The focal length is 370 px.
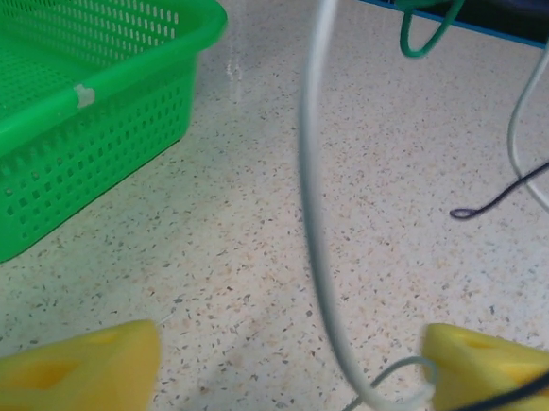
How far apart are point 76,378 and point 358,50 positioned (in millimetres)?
479

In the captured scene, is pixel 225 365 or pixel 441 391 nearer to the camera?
pixel 441 391

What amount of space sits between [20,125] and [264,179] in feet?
0.531

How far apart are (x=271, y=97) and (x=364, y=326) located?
24.7 cm

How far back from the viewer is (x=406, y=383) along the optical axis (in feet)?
0.598

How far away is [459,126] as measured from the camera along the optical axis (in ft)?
1.154

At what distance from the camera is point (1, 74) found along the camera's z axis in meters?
0.360

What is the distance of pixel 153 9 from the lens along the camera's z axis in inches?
11.77

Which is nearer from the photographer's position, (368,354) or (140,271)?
(368,354)

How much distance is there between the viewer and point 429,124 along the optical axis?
1.153ft

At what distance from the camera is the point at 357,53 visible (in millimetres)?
455

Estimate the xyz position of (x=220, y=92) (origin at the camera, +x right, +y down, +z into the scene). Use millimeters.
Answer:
(-54, -114, 370)

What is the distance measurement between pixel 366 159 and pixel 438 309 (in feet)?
0.460

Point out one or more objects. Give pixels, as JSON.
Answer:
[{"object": "pale strand", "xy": [308, 170]}]

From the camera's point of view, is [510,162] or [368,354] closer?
[368,354]

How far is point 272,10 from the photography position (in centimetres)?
54.3

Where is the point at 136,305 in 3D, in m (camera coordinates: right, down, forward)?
(-0.077, 0.056, 0.205)

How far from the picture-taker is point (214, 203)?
26.3cm
